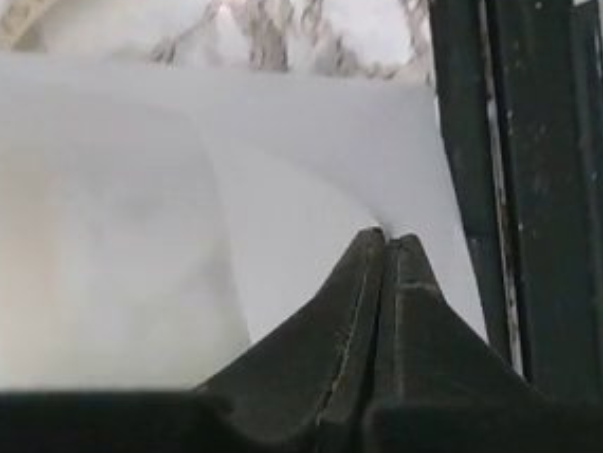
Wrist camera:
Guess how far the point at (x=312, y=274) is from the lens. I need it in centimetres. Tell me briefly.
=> Measured from the camera, the point at (x=312, y=274) is 37.1 cm away.
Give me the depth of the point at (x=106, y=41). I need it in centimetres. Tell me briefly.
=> Looking through the camera, the point at (x=106, y=41) is about 33.2 cm away.
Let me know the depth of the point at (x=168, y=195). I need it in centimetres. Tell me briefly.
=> The z-distance from the camera to the point at (x=168, y=195) is 34.7 cm.
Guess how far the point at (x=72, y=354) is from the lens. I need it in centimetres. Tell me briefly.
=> In camera coordinates, the point at (x=72, y=354) has a depth of 34.2 cm.
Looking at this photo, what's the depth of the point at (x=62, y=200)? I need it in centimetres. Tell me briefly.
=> From where the picture was taken, the point at (x=62, y=200) is about 33.4 cm away.
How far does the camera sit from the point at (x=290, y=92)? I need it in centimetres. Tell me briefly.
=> The range from the camera to the point at (x=290, y=92) is 35.8 cm.
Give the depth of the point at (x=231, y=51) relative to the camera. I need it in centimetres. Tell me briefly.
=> The z-distance from the camera to the point at (x=231, y=51) is 34.8 cm.
